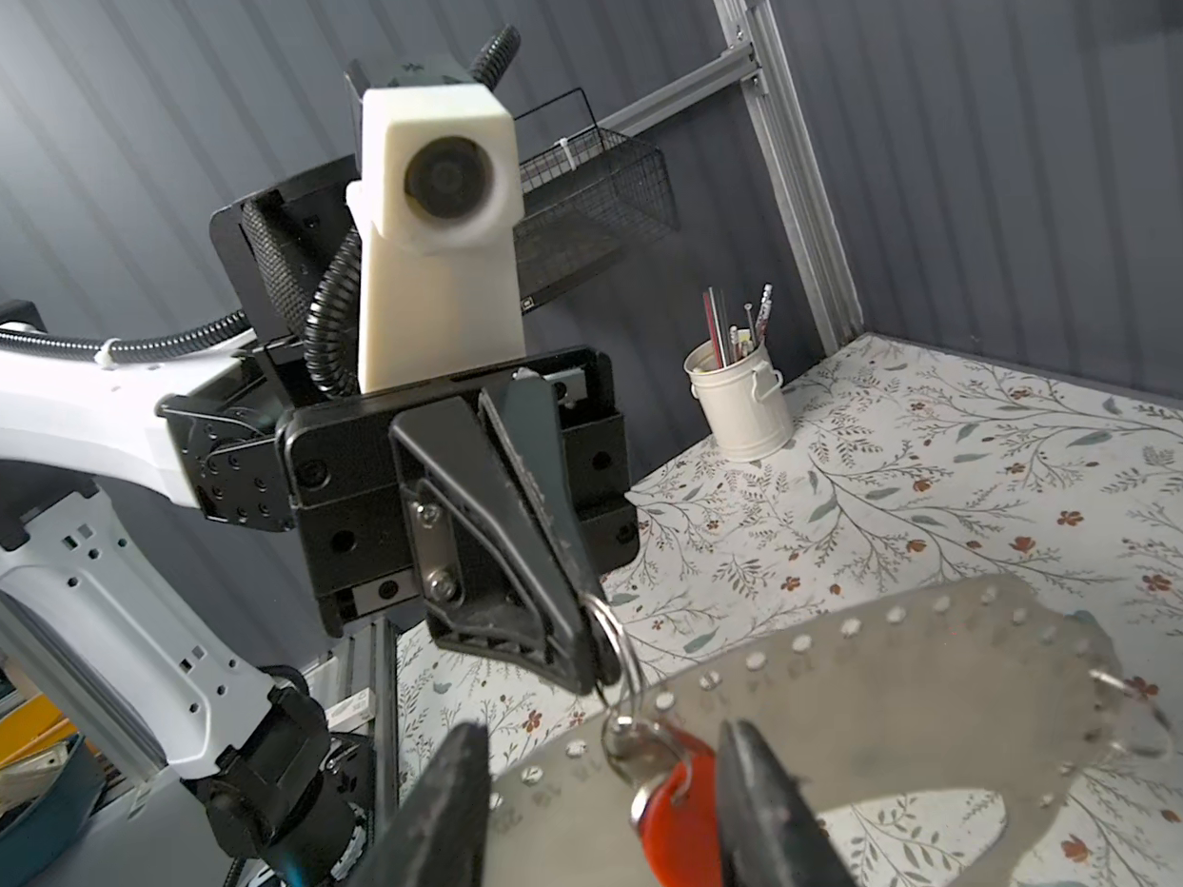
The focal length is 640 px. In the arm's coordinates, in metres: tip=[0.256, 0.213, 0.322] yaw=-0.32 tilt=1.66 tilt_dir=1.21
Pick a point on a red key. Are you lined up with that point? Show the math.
Red key: pixel (677, 830)
Spot straight below the gripper: (646, 847)
Gap right in the image: about 0.006 m
Gap up in the image: about 0.002 m
Image right, in the arm's axes = (cos(yaw), sin(yaw)) = (cos(-0.32), sin(-0.32)) = (0.949, -0.315)
Image up, in the arm's axes = (-sin(yaw), cos(yaw)) = (0.315, 0.949)
Move = gap right * image right + gap up * image up = 0.006 * (0.949, -0.315) + 0.002 * (0.315, 0.949) = (0.006, 0.000) m
Target = tip + move = (0.256, 0.213) + (0.006, 0.000) = (0.262, 0.213) m
Length of the move = sqrt(0.006^2 + 0.000^2) = 0.006 m
Lined up (within 0.02 m)? 0.006 < 0.02, so yes
